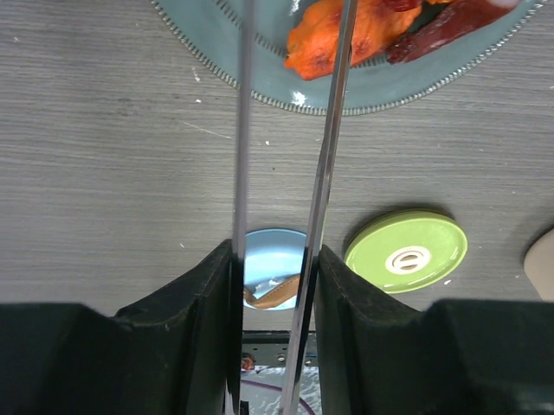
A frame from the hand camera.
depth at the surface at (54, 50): 20cm
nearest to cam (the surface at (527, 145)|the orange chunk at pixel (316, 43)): the orange chunk at pixel (316, 43)
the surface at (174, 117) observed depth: 23cm
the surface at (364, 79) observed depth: 20cm
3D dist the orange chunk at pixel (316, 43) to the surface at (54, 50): 15cm
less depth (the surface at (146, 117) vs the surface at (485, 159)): the surface at (146, 117)
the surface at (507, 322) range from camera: 3cm
